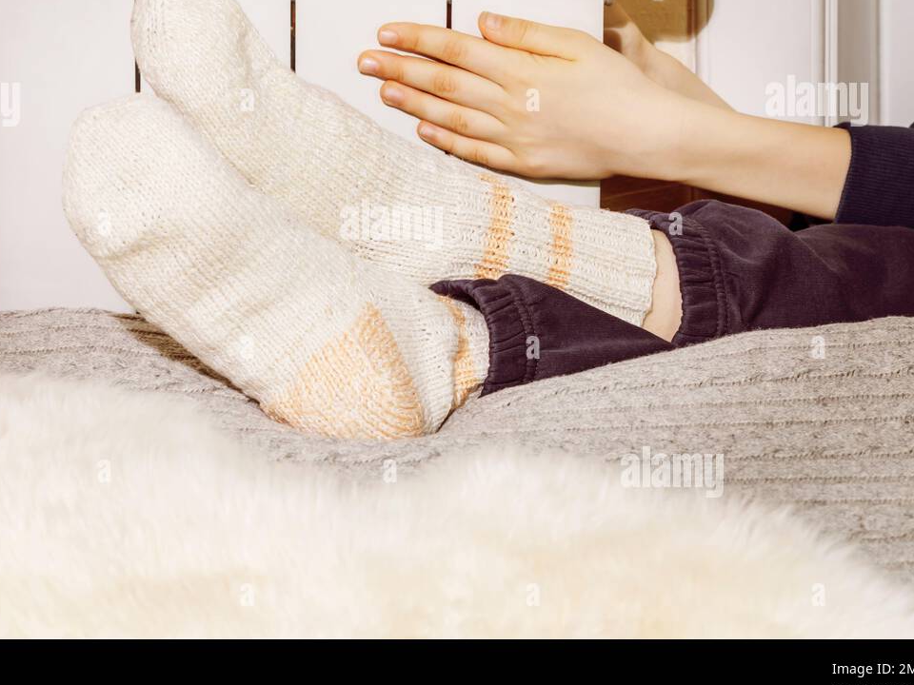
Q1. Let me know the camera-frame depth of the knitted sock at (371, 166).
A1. 63.8cm

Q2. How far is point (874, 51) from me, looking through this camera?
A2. 90.0cm

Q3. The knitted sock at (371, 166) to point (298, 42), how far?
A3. 15.1cm

